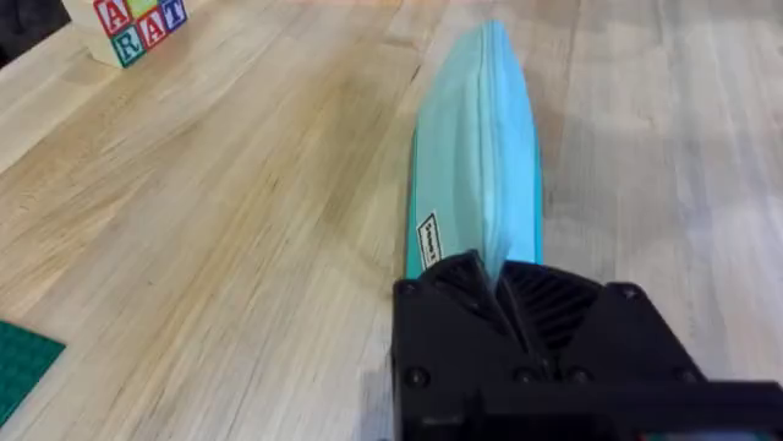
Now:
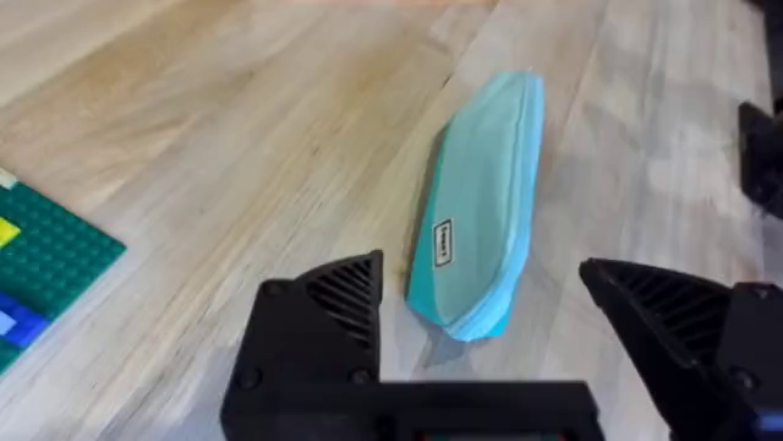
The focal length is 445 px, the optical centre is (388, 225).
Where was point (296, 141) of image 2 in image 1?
[251, 180]
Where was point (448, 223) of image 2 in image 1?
[431, 218]
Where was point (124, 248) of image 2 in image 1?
[62, 345]
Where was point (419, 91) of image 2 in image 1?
[385, 91]
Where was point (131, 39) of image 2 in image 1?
[68, 128]
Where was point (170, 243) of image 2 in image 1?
[114, 327]
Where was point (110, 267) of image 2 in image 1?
[46, 372]
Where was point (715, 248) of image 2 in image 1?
out of view
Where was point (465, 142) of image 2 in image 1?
[432, 122]
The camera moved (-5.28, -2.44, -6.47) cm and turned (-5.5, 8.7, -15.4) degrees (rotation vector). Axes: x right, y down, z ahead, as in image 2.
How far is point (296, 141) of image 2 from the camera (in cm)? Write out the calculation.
In image 1: (251, 180)
Lens distortion: small
Without the rotation = (251, 180) rotated by (5.5, -8.7, 15.4) degrees = (195, 85)
Disparity in x = 195 - 296 = -101 px
Pixels from centre = 195 - 388 = -193 px
Depth = (focal length * move right - pixels from centre * move ahead) / disparity = (445 * (-5.28) - (-193) * (-6.47)) / (-101) = (-2349.6 - 1248.71) / (-101) = -3598.31 / (-101) = 35.6 cm
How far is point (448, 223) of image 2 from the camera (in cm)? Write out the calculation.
In image 1: (431, 218)
Lens distortion: small
Without the rotation = (431, 218) rotated by (5.5, -8.7, 15.4) degrees = (370, 178)
Disparity in x = 370 - 448 = -78 px
Pixels from centre = 370 - 388 = -18 px
Depth = (focal length * move right - pixels from centre * move ahead) / disparity = (445 * (-5.28) - (-18) * (-6.47)) / (-78) = (-2349.6 - 116.46) / (-78) = -2466.06 / (-78) = 31.6 cm
